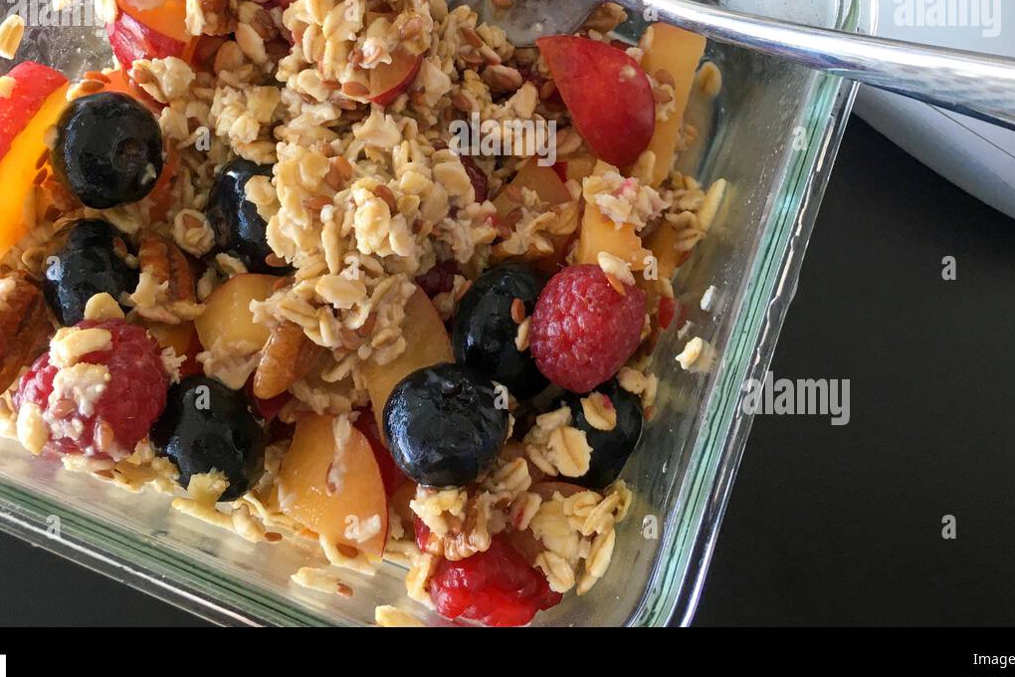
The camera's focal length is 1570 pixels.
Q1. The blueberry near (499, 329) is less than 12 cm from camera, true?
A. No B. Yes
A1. A.

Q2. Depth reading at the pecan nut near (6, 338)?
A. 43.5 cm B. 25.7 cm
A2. B.

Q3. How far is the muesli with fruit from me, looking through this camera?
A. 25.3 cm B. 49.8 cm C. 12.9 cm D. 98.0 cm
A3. A.

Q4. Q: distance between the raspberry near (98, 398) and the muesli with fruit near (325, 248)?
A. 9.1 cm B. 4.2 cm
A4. B.

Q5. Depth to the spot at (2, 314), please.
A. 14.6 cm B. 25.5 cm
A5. B.

